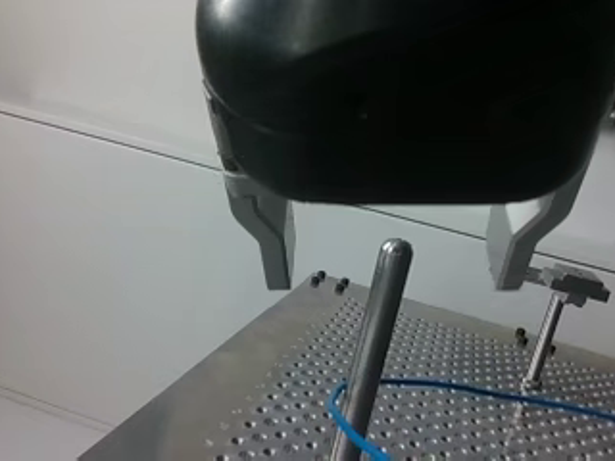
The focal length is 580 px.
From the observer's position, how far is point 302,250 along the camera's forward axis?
3.923ft

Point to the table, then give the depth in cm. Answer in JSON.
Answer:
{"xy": [435, 346], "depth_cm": 55.4}

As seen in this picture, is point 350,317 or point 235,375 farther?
point 350,317

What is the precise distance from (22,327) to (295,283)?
696mm

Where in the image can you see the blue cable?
(475, 390)

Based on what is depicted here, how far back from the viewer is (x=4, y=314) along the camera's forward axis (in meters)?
1.444

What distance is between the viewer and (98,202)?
51.78 inches

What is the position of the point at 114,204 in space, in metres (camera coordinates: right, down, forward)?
(-0.416, -0.055, 1.304)

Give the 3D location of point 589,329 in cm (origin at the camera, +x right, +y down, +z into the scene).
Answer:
(52.7, 18.5, 105.8)

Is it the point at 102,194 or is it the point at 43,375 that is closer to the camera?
the point at 102,194

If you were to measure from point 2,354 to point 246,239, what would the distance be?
711 millimetres

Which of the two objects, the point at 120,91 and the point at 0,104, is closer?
the point at 0,104

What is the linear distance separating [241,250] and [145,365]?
14.64 inches

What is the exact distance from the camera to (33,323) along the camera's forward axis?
4.673 ft

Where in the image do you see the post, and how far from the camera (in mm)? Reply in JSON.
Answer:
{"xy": [371, 356], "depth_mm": 209}

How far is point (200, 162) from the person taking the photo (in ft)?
4.048

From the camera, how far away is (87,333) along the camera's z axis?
1385 millimetres

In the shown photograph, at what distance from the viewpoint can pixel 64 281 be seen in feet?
4.525

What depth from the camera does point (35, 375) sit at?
4.743ft
